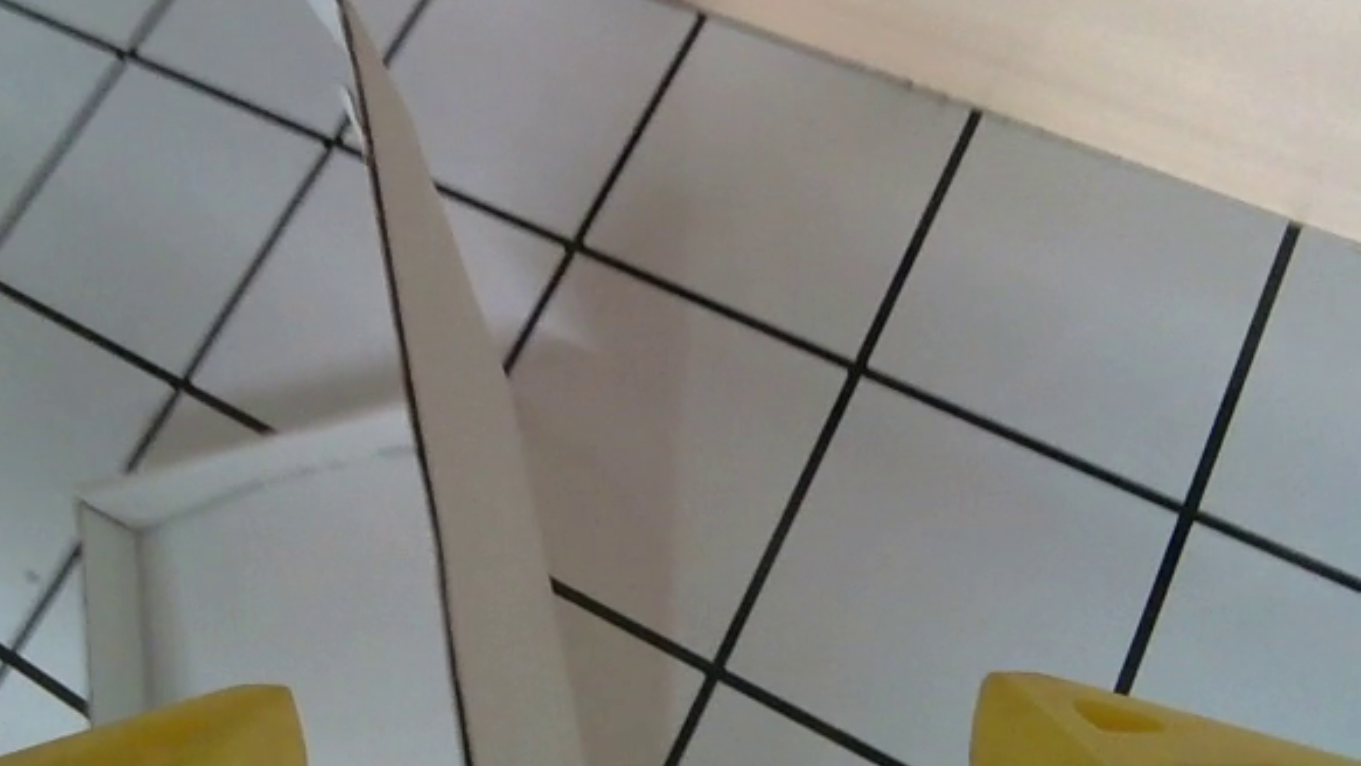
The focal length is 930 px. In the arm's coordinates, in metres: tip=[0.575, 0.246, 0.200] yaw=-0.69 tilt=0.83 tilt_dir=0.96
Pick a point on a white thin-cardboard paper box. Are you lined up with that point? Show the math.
White thin-cardboard paper box: at (351, 563)
Spot straight below the gripper: (693, 731)
Gap right in the image: about -0.103 m
Gap up in the image: about 0.051 m
Image right, in the arm's axes = (cos(yaw), sin(yaw)) = (cos(-0.69), sin(-0.69)) = (0.771, -0.637)
Image up, in the arm's axes = (-sin(yaw), cos(yaw)) = (0.637, 0.771)
Move = gap right * image right + gap up * image up = -0.103 * (0.771, -0.637) + 0.051 * (0.637, 0.771) = (-0.047, 0.105) m
Goal = tip + move = (0.575, 0.246) + (-0.047, 0.105) = (0.528, 0.351) m
Distance to move = sqrt((-0.047)^2 + 0.105^2) = 0.115 m
Lined up (within 0.02 m)? 0.115 >= 0.02, so no
